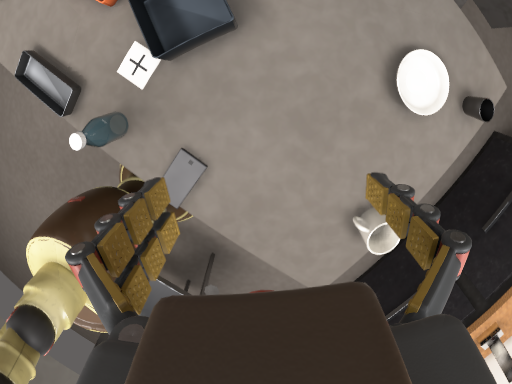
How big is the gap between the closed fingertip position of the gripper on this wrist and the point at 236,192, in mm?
491

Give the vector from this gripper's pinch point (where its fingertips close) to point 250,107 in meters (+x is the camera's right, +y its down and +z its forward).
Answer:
(-0.021, -0.195, 0.399)

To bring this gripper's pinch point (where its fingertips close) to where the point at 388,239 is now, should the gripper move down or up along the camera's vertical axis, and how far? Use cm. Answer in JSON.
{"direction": "down", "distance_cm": 12.9}

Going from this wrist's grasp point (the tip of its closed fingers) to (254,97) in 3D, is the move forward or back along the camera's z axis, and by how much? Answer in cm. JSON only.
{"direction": "forward", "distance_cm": 39.0}

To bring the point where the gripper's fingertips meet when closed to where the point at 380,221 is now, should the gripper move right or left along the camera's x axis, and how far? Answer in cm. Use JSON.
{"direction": "right", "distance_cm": 30.5}

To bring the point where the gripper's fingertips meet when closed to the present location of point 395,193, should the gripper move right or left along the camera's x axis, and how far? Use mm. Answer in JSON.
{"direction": "right", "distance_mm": 70}

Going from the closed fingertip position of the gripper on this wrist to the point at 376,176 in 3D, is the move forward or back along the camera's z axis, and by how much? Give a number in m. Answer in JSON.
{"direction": "back", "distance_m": 0.018}

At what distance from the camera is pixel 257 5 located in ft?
1.537

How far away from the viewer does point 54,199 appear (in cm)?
155.5

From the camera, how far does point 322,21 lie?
479mm

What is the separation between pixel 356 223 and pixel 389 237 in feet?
0.426

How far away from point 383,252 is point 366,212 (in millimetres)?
120

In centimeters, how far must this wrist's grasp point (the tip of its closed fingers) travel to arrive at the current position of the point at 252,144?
45.1

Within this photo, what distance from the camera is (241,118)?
0.579 meters

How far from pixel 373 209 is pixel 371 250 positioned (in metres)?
0.112

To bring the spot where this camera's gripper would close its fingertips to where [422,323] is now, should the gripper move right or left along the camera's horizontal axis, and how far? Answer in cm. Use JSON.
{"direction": "right", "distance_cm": 2.7}

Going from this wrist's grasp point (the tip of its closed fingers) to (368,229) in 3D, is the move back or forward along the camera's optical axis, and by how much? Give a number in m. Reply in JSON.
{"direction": "forward", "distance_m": 0.436}

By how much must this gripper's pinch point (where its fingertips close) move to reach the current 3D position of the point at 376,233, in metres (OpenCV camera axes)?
(0.344, 0.119, 0.525)

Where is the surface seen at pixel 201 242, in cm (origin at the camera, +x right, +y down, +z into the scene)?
(-35.7, 33.1, 164.8)

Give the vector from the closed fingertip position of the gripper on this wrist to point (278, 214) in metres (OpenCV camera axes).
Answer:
(0.051, 0.057, 0.511)
